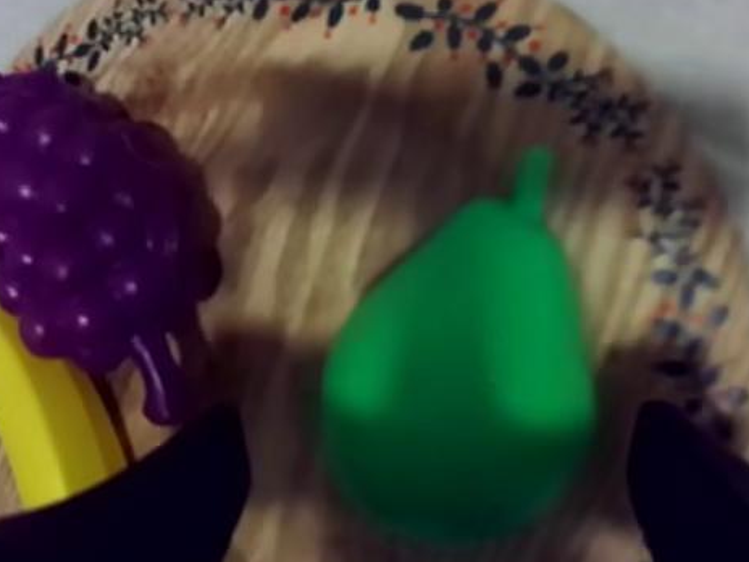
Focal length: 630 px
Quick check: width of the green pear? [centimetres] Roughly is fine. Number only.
6
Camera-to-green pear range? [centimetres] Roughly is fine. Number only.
12
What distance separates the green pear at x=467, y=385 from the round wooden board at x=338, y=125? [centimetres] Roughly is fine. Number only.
9
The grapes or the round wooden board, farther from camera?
round wooden board
